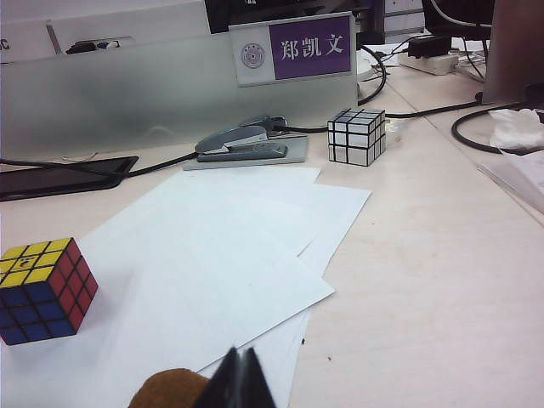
Camera distance of pixel (x=478, y=260)? Roughly is fine.
Answer:
It's roughly 13 in from the lens.
Please compare pixel (x=25, y=48) and pixel (x=223, y=112) and say which is nearer to the camera.
Answer:
pixel (x=223, y=112)
Distance of the small brown fuzzy kiwi @ (x=170, y=389) from the lens? Roughly is fine.
Answer:
8 in or so.
which is nearer, pixel (x=481, y=269) or pixel (x=161, y=81)
Answer:
Pixel (x=481, y=269) is closer to the camera.
Depth to pixel (x=288, y=249), please. Roughly is fine.
Answer:
Somewhere near 15 in.
is the camera less than 60 in away from pixel (x=159, y=158)
Answer:
Yes.
